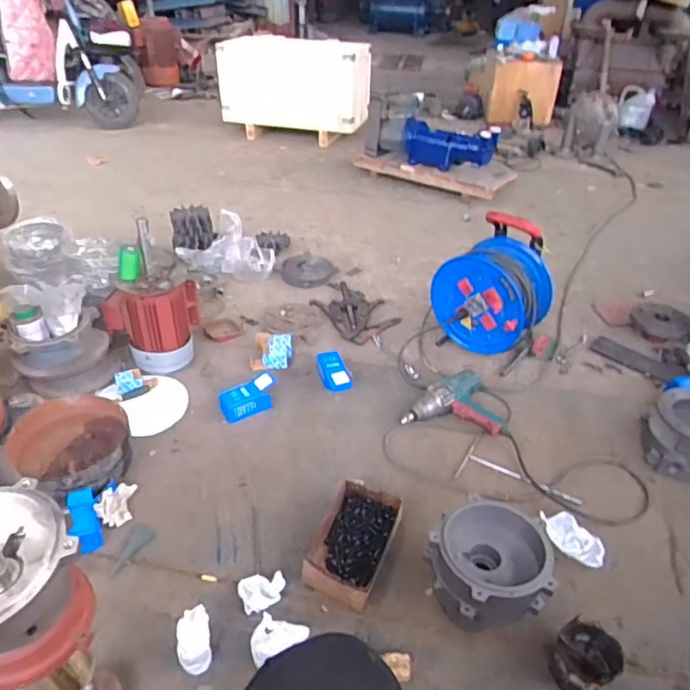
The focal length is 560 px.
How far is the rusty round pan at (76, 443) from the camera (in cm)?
128.0
